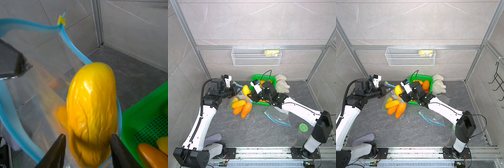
Along the optical axis, the spot at x=87, y=45 is offset behind the yellow mango near x=91, y=109 by 0.568 meters.
The nearer to the camera, of the spot at x=107, y=135 and the spot at x=85, y=13, is the spot at x=107, y=135.
Looking at the spot at x=131, y=38 and the spot at x=11, y=157, the camera sits closer to the spot at x=11, y=157.
Of the spot at x=127, y=53 and the spot at x=92, y=81, nearest the camera position is the spot at x=92, y=81.
